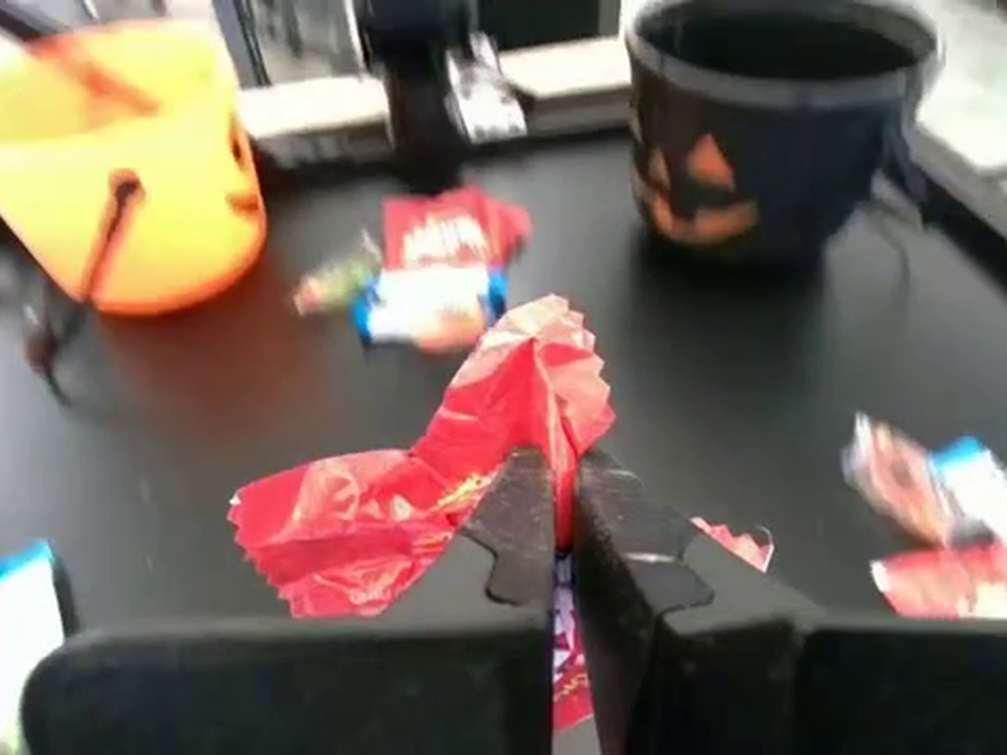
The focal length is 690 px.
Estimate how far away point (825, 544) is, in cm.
32.3
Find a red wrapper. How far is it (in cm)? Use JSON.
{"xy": [993, 579], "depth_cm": 29.4}
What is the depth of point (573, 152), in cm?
58.6
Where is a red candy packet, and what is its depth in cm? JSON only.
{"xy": [458, 229], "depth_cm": 47.7}
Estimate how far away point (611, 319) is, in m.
0.439
